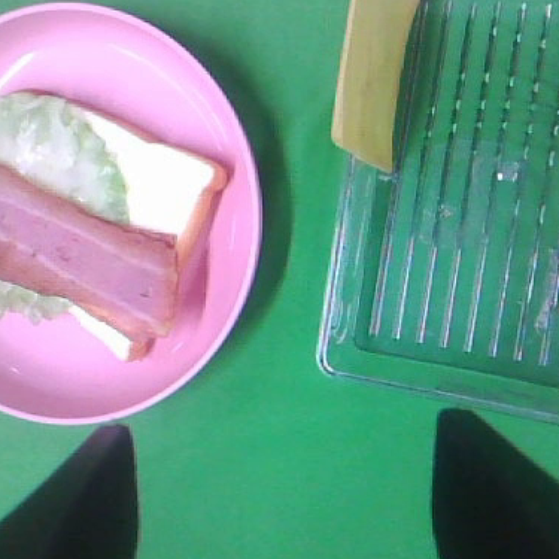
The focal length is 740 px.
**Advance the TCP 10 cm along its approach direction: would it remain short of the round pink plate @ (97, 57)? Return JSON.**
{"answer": true}

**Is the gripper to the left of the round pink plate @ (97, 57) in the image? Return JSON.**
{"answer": false}

